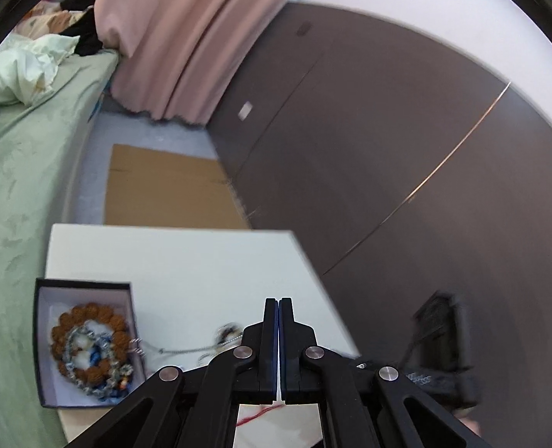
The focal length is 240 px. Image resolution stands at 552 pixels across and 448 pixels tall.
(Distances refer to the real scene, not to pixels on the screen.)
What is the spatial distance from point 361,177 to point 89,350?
798 millimetres

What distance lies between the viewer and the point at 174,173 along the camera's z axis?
44.57 inches

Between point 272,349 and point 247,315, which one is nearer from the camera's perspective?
point 272,349

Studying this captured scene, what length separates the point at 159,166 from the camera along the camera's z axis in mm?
1099

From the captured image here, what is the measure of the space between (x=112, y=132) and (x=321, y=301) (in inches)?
54.80

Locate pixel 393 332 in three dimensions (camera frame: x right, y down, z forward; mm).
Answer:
(367, 329, 615)

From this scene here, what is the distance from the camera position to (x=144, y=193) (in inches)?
36.52

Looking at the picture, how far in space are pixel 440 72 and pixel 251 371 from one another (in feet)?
2.941

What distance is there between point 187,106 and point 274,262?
143.5 cm

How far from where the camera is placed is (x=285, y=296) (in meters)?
0.371

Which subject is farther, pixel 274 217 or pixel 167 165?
pixel 167 165

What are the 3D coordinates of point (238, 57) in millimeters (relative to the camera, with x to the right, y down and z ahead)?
(-238, -1096, 1256)

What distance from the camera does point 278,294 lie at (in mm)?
367

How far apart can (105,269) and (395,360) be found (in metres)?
0.785

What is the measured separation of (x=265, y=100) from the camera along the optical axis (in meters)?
1.143

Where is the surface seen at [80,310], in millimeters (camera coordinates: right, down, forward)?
(-197, 81, 165)

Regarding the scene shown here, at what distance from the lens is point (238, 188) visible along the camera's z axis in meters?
1.258

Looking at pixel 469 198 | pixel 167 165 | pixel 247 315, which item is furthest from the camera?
pixel 167 165

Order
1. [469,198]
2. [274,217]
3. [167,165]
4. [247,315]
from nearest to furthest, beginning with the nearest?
[247,315]
[469,198]
[274,217]
[167,165]

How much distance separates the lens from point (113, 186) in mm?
846

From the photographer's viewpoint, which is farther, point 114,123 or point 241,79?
point 241,79

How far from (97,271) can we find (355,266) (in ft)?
2.327

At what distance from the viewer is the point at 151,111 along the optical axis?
1279 mm
